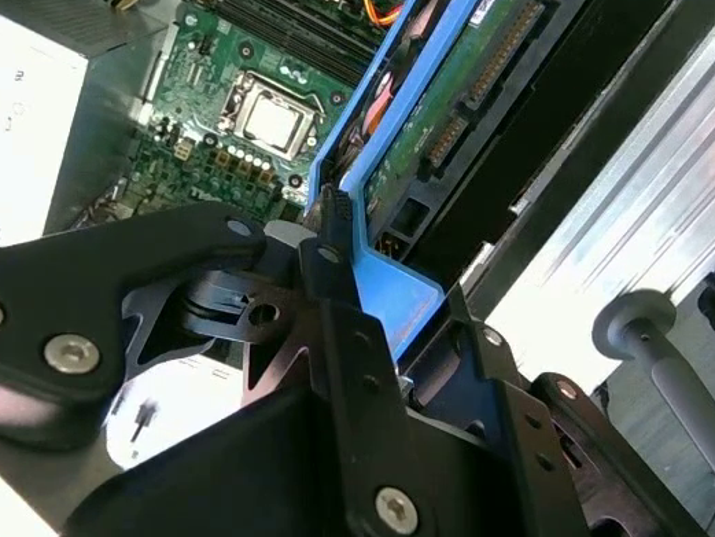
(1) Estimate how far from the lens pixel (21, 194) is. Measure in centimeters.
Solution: Around 29.9 cm.
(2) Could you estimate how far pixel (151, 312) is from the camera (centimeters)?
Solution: About 9.4 cm from the camera.
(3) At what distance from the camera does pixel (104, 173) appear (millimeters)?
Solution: It's 400 mm away.
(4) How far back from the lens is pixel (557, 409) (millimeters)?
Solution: Pixel (557, 409) sits about 115 mm away.
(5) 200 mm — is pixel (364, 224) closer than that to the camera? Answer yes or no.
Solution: yes
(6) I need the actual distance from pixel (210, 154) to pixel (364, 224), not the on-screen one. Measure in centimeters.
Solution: It's about 31.7 cm.
